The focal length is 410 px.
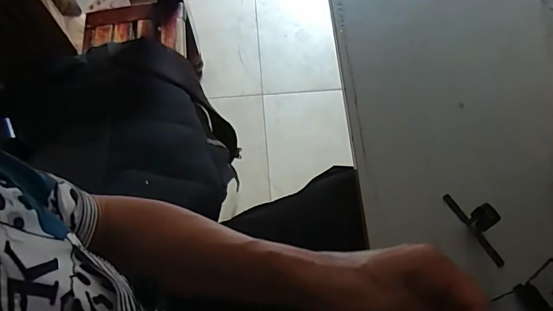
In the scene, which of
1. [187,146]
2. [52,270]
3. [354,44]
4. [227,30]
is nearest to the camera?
[52,270]

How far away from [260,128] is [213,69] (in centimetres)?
26.3

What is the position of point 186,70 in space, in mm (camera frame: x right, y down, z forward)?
(-178, -170, 837)

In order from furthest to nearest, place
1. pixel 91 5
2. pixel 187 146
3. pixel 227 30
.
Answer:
pixel 227 30
pixel 91 5
pixel 187 146

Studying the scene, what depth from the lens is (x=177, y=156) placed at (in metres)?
0.714

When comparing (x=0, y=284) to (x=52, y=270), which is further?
(x=52, y=270)

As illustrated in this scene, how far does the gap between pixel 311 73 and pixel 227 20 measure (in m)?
0.345

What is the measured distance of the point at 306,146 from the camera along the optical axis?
106.7 centimetres

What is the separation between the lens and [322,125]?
1.081 m

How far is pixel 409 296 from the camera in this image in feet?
0.847

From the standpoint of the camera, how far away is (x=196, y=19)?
1.348 m

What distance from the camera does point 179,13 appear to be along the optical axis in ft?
3.054

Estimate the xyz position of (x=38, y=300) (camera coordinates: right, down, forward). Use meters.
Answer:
(-0.111, 0.068, 0.205)

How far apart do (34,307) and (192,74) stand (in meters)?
0.676

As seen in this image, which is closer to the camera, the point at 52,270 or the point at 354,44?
the point at 52,270

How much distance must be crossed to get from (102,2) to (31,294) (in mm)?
1173

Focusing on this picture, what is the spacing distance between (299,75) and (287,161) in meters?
0.305

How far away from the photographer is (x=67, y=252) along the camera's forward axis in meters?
0.240

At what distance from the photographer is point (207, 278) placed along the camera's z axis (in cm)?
33.9

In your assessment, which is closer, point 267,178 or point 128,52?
point 128,52

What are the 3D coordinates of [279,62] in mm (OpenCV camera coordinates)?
(11, -284, 1256)

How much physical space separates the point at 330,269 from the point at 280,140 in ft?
2.721

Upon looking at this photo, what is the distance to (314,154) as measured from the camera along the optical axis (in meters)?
1.054
